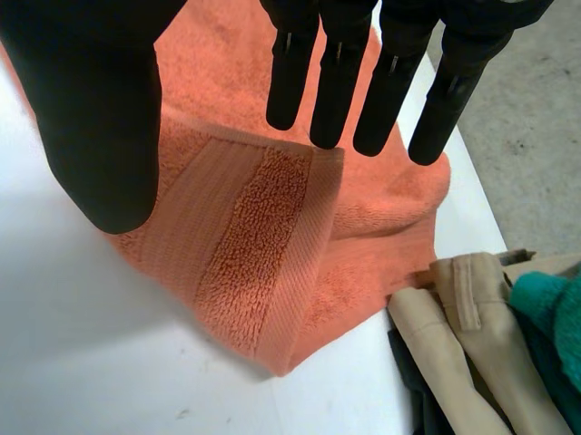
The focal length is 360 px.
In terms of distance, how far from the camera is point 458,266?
0.891 ft

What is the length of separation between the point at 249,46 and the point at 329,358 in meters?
0.243

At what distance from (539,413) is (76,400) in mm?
250

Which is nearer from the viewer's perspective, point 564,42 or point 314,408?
point 314,408

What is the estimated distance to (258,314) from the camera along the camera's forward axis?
161 mm

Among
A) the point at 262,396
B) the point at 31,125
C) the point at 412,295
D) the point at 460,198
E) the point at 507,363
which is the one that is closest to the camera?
the point at 31,125

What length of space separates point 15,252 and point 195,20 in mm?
198

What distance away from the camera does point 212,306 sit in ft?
0.528

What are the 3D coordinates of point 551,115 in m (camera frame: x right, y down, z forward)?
(0.407, -0.153, 0.545)

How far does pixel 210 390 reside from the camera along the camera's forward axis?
17.3cm

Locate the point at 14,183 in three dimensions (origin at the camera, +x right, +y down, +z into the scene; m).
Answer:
(-0.114, -0.013, 0.148)

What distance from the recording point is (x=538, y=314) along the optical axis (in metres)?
0.231

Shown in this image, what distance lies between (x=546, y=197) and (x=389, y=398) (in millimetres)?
471

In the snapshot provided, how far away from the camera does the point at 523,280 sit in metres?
0.243

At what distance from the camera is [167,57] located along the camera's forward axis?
0.749ft

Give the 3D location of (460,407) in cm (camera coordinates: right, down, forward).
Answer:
(11.2, 12.5, 22.8)

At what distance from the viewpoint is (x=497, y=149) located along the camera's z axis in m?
0.601

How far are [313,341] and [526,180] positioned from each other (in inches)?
20.65

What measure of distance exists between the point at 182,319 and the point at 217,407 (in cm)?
4.6

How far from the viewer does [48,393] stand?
0.132m

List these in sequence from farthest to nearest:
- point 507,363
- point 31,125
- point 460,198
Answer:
point 460,198
point 507,363
point 31,125

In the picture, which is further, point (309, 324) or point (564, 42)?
point (564, 42)

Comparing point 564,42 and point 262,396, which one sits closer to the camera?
point 262,396
